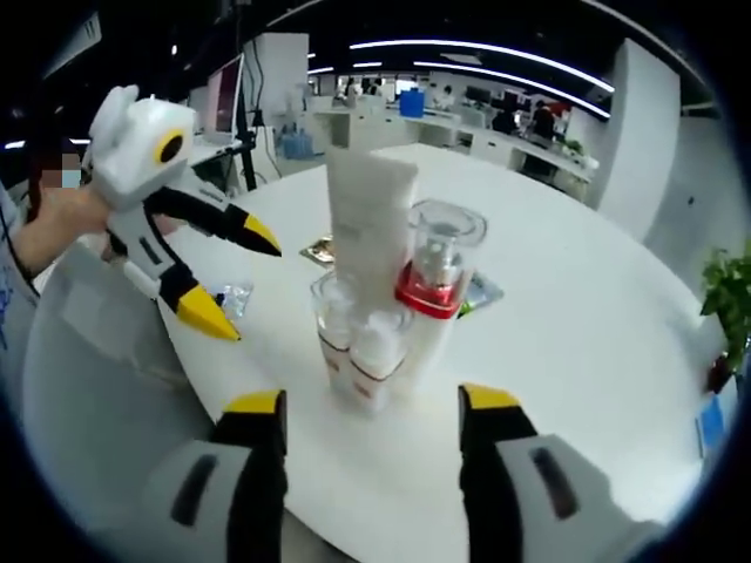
(1) What's the span of the tall white squeeze tube near 371,188 along its longest direction?
Solution: about 8.4 centimeters
